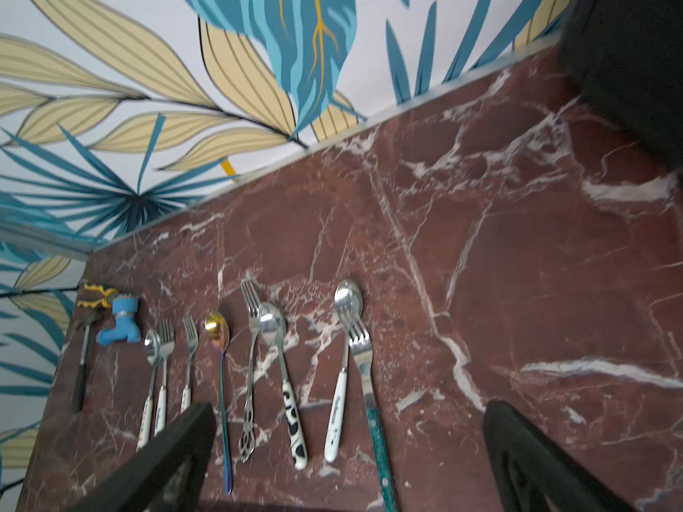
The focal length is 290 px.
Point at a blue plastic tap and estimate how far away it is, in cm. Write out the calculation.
Location: (124, 304)
Opposite edges: (115, 296), (119, 339)
Span in the image = sqrt((119 - 115)**2 + (339 - 296)**2) = 43 px
Real span ~ 7.2 cm
Depth = focal length * real span / span in the image = 290 * 7.2 / 43 = 48.6 cm
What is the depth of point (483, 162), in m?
0.332
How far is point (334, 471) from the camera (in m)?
0.300
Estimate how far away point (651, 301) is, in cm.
23.3
